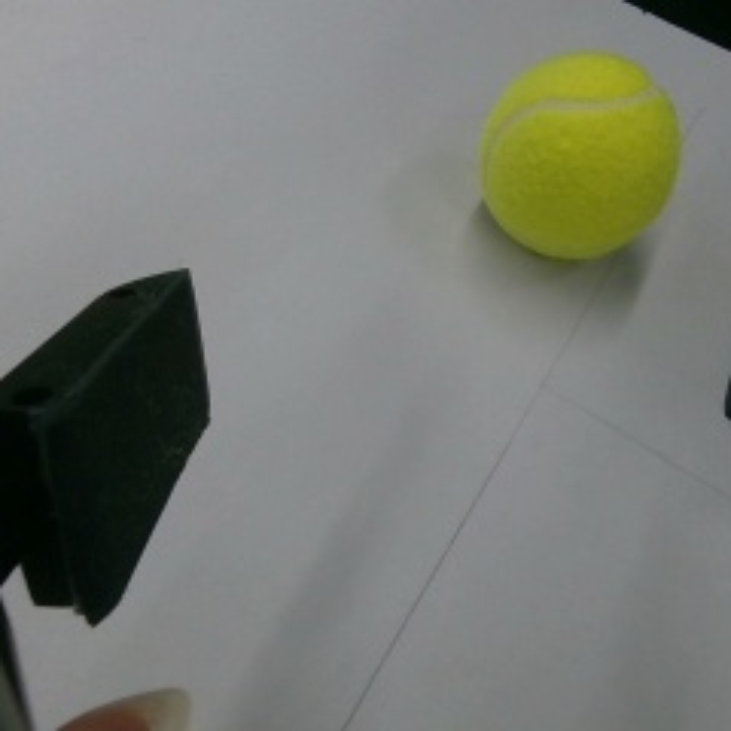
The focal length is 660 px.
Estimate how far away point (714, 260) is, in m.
0.263
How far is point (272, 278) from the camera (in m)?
0.218
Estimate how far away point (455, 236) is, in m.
0.244
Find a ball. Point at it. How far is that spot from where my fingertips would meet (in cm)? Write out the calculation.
Where the fingertips would meet: pixel (455, 337), depth ≈ 10.8 cm
Ball: pixel (580, 150), depth ≈ 19.7 cm
Ahead = object depth − fingertip depth = 19.7 − 10.8 = 8.9 cm
Right of the fingertips ≈ 4.1 cm
Down from the fingertips ≈ -5.9 cm
Distance = √(ahead² + right² + down²) = √(8.9² + 4.1² + (-5.9)²) = 11.4 cm
